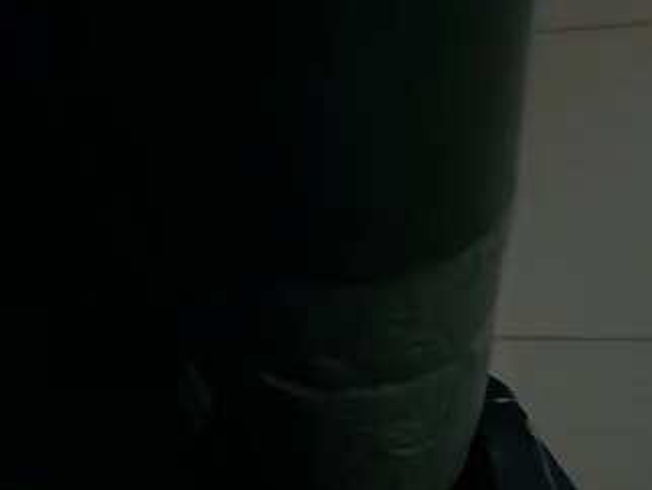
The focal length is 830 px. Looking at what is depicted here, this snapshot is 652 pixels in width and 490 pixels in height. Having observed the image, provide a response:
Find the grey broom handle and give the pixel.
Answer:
(369, 428)

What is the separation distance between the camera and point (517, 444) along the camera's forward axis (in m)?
0.076

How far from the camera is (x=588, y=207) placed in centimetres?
94.1

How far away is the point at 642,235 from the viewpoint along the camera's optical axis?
35.65 inches

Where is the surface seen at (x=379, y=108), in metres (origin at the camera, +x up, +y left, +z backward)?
(0.009, -0.004, -0.056)

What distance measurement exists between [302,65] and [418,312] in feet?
0.060

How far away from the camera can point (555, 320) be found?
861mm

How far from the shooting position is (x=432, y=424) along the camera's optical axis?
0.207 ft

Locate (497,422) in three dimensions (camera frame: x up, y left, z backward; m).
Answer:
(-0.017, -0.016, -0.078)

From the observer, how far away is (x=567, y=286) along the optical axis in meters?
0.883

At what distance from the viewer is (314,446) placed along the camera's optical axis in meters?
0.064

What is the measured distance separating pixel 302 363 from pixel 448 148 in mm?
19

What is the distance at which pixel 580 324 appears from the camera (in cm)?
85.4

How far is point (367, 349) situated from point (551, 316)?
844 mm

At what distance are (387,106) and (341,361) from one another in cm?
1.8
